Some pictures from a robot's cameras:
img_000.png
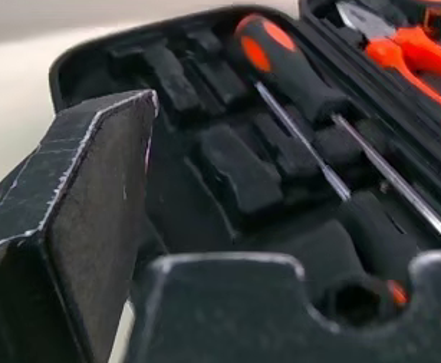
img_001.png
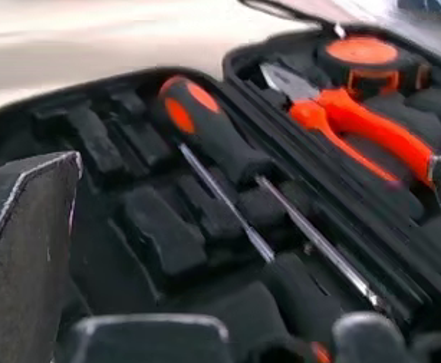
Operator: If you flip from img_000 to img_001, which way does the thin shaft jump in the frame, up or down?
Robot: down
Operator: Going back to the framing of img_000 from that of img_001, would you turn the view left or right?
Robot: left
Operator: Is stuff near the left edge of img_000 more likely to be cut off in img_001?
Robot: yes
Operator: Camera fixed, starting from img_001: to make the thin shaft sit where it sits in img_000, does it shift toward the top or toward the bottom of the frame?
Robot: toward the top
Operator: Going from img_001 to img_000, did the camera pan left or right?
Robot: left
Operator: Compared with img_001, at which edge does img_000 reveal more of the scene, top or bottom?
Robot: bottom
